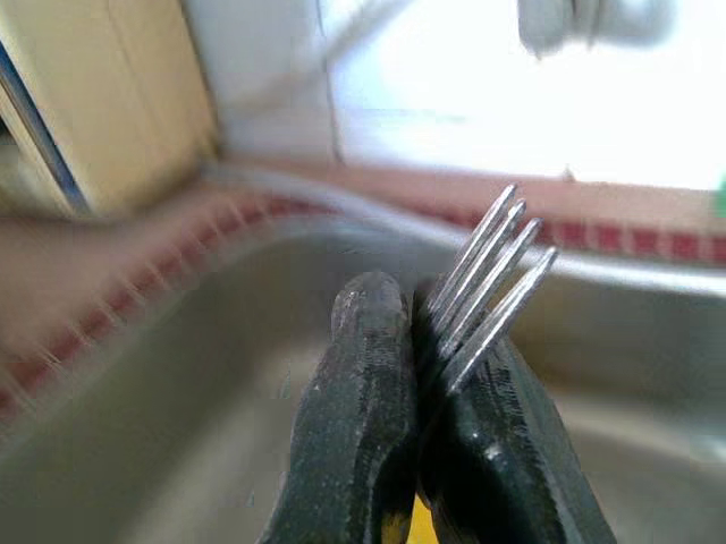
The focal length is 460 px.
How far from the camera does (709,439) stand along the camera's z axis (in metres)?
0.284

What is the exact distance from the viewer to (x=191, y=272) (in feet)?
1.024

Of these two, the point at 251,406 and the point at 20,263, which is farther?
the point at 251,406

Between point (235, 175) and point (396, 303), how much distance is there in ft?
1.063

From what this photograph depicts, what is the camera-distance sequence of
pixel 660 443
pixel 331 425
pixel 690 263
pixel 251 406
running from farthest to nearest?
1. pixel 251 406
2. pixel 660 443
3. pixel 690 263
4. pixel 331 425

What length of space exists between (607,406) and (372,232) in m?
0.205

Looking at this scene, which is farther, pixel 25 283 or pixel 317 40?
pixel 317 40

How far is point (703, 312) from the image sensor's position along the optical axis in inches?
9.77

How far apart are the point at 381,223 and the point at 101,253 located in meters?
0.186

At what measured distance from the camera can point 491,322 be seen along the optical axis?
67 mm

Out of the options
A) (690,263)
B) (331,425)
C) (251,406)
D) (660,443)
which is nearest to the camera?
(331,425)

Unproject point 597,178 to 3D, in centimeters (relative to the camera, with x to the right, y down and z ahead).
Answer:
(17.5, -6.3, 33.0)

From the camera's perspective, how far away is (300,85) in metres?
0.374

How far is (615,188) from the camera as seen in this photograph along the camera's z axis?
1.058 ft

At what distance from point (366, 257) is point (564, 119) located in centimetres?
17.1

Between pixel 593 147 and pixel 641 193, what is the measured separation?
0.046m

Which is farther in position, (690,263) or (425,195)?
(425,195)

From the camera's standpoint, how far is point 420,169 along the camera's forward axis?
37.1cm

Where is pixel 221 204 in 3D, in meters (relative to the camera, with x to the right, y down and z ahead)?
(-0.105, -0.045, 0.344)

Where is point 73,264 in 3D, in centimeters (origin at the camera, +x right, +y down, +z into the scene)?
(-18.3, 0.0, 28.8)

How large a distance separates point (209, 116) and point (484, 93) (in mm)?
250

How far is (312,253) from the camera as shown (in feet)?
1.113

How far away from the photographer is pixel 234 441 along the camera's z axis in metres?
0.342
